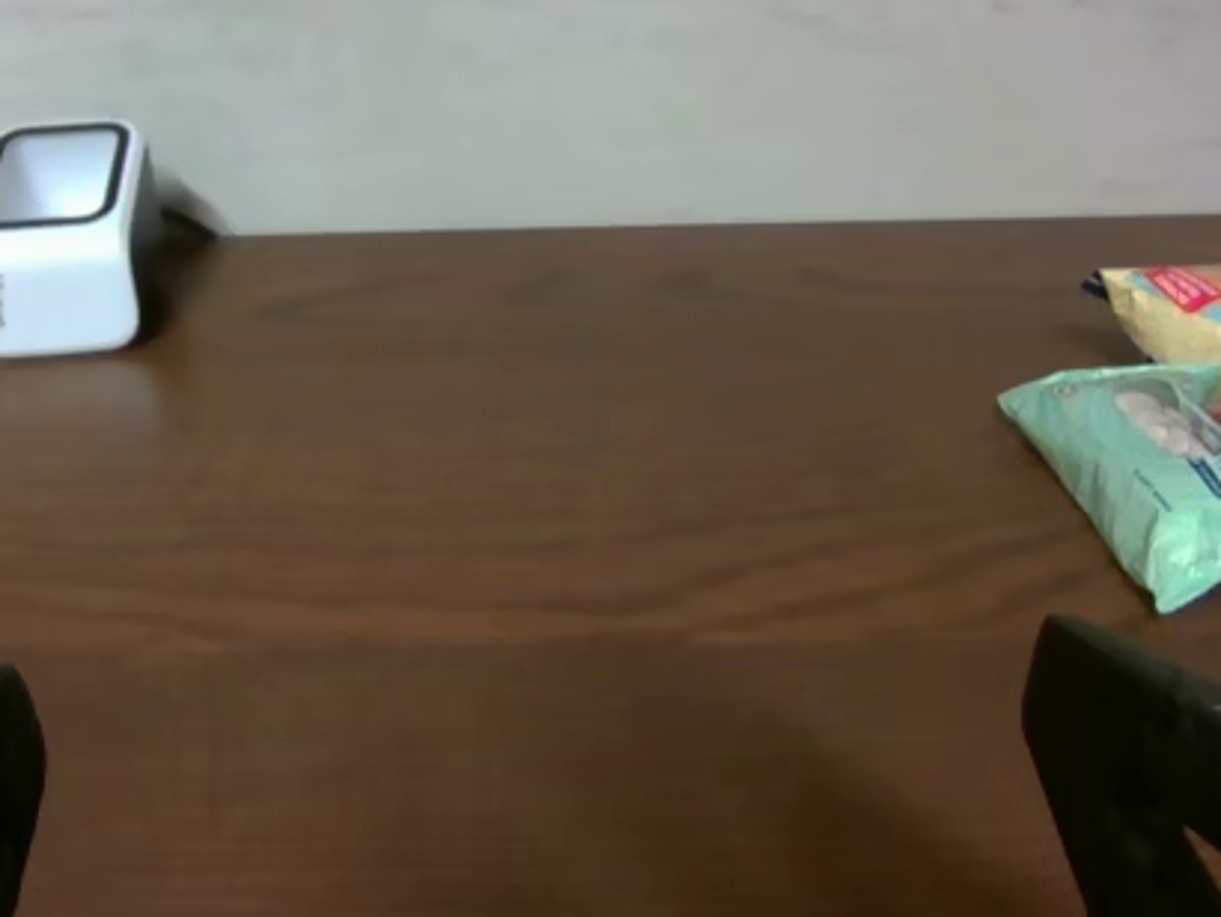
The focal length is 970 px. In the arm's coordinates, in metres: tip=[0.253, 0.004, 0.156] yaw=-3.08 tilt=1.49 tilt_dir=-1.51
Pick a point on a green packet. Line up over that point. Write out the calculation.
Green packet: pixel (1201, 516)
Spot straight below the gripper: below the image
Error right in the image ≈ 0.230 m
Error up in the image ≈ 0.193 m
Image right, in the arm's axes = (cos(yaw), sin(yaw)) = (cos(-3.08), sin(-3.08)) = (-0.998, -0.062)
Image up, in the arm's axes = (-sin(yaw), cos(yaw)) = (0.062, -0.998)
Move = error right × image right + error up × image up = 0.230 × (-0.998, -0.062) + 0.193 × (0.062, -0.998) = (-0.218, -0.207) m
Target = tip + move = (0.253, 0.004) + (-0.218, -0.207) = (0.035, -0.203) m
Length of the move = √((-0.218)² + (-0.207)²) = 0.301 m
Lined up to begin with (within 0.02 m)? 0.301 ≥ 0.02, so no
